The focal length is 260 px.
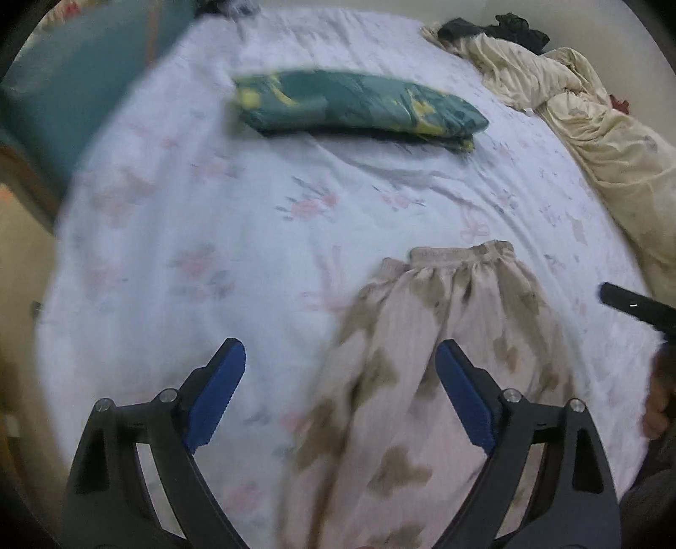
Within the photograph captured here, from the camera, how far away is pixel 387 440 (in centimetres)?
13.8

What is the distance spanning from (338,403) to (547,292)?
24.9cm

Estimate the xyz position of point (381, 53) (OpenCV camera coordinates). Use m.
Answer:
(0.093, -0.485, 0.424)

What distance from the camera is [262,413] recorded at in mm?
140

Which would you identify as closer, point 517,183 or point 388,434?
point 388,434

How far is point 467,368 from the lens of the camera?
0.279 feet

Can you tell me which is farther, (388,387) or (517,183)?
(517,183)

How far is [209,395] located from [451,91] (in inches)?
21.87

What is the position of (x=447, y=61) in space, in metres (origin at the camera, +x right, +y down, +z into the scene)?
(0.303, -0.591, 0.505)

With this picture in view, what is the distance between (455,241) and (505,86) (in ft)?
2.086

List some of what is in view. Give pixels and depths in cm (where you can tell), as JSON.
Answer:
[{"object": "floral bed sheet", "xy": [211, 211], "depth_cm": 19.0}, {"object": "cream blanket", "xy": [592, 127]}, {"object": "teal pillow", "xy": [76, 85]}]

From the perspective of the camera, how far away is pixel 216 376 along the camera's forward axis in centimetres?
8.0

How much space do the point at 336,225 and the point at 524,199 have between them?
10.33 inches

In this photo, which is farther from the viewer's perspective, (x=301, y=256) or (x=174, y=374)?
(x=301, y=256)

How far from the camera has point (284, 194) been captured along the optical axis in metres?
0.210

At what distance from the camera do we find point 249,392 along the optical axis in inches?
5.69

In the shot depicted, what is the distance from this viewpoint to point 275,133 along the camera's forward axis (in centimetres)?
23.9

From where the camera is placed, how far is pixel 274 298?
6.79 inches
